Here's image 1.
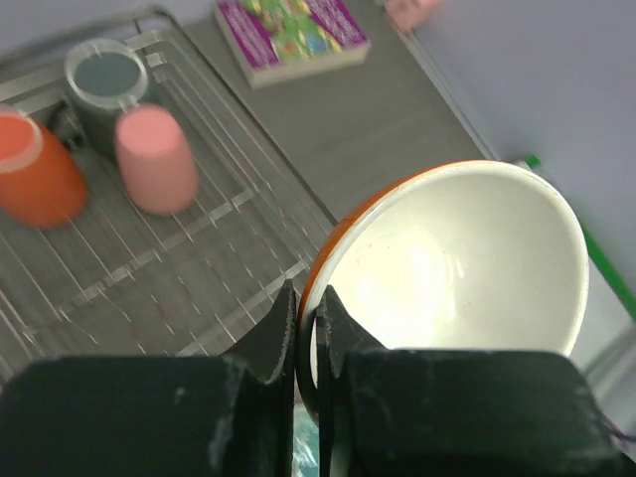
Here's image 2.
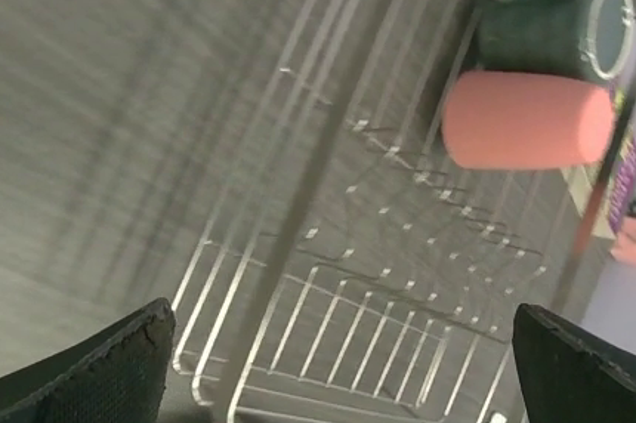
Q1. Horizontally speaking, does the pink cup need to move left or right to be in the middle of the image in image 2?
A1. left

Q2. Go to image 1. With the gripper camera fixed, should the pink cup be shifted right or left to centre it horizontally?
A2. right

